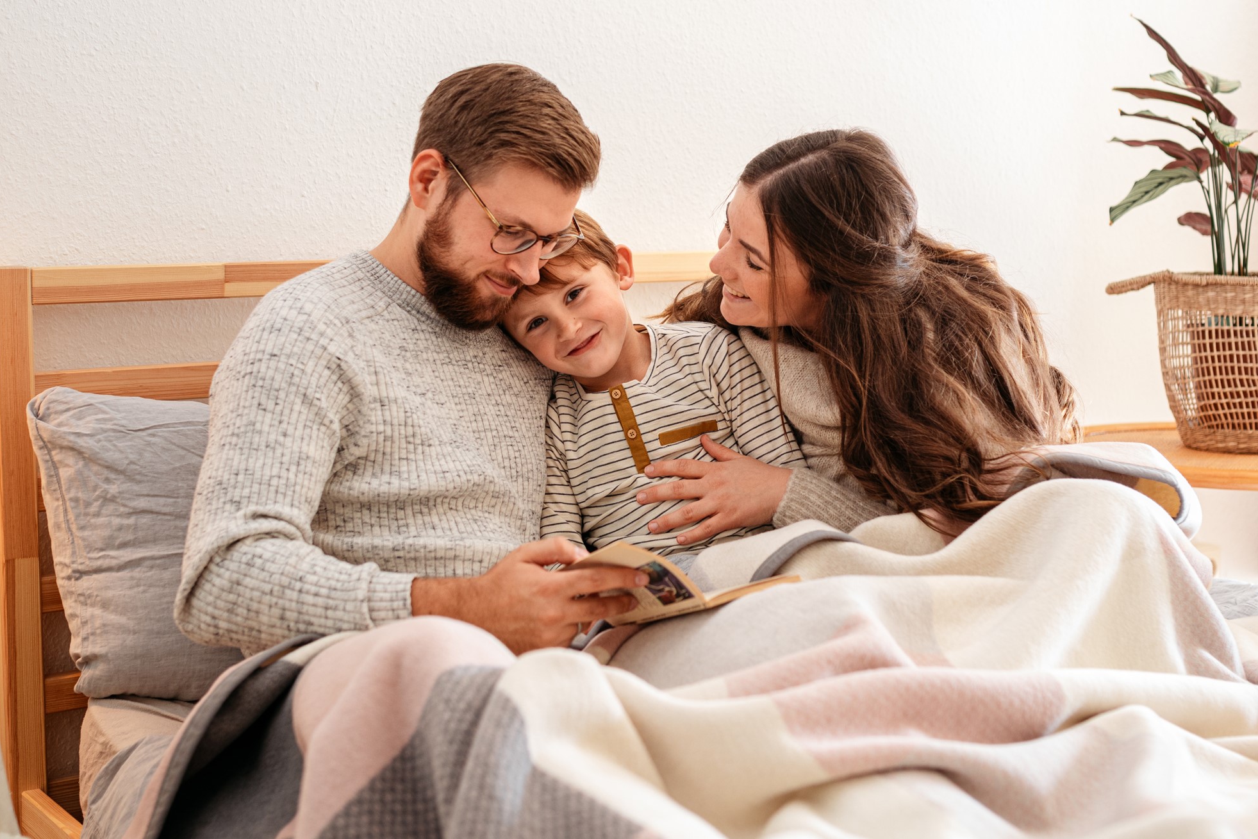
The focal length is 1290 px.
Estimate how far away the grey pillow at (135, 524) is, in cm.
135.6
